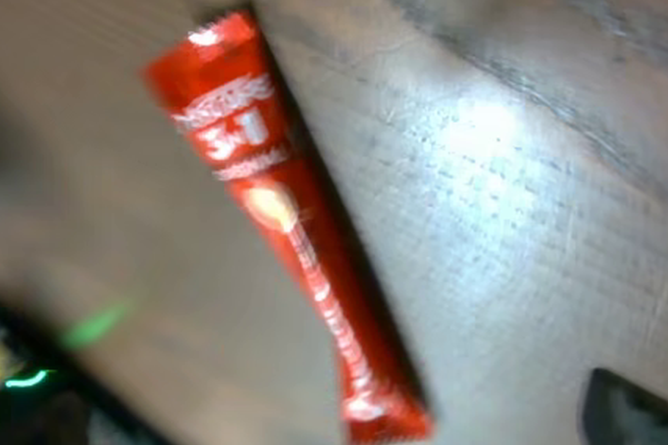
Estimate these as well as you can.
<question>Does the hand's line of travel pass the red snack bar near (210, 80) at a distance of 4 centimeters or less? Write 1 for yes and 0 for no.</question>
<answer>0</answer>
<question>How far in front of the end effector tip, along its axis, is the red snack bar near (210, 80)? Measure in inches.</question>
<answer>Still 2.7 inches.</answer>
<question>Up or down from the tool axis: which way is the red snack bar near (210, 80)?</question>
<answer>Go up.</answer>
